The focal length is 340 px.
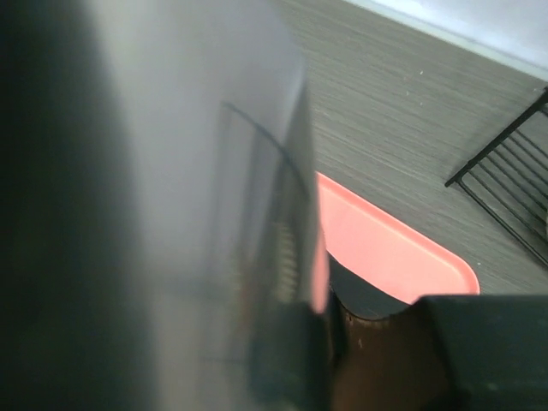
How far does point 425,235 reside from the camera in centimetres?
35.1

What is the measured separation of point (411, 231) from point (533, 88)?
0.264 meters

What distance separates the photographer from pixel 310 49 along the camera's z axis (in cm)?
44.2

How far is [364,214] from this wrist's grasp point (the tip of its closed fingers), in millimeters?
229

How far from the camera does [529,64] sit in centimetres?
43.1

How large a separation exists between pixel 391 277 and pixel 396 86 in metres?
0.241

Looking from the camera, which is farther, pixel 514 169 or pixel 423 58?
pixel 423 58

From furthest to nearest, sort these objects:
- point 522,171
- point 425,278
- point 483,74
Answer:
point 483,74
point 522,171
point 425,278

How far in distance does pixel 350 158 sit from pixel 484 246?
167 millimetres

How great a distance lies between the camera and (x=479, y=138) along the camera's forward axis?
0.391 metres

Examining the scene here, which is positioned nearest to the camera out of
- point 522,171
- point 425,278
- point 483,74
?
point 425,278

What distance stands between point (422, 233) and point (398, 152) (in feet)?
0.318

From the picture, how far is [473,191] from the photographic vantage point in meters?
0.367

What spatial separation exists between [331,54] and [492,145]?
22.5cm

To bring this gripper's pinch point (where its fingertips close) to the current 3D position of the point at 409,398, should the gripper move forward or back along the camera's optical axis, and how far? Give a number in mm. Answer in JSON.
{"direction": "back", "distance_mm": 108}

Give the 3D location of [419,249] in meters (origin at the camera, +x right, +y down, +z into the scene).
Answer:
(0.148, 0.046, 0.343)

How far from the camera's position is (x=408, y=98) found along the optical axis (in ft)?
1.354

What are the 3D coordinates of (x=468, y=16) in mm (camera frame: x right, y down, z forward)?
(258, -251, 442)

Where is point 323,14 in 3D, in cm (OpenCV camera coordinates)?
(6.7, -26.7, 46.5)

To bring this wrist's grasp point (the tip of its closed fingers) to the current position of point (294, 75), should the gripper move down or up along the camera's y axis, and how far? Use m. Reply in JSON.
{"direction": "up", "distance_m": 0.182}

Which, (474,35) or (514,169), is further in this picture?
(474,35)

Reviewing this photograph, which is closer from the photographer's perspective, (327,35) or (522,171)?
(522,171)

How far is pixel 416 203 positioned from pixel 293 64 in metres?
0.232

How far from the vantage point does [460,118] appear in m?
0.401

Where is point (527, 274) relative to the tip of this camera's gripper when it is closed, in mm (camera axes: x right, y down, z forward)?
(257, 52, 186)

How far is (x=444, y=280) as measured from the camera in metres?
0.332

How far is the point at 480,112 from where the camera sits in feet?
1.327
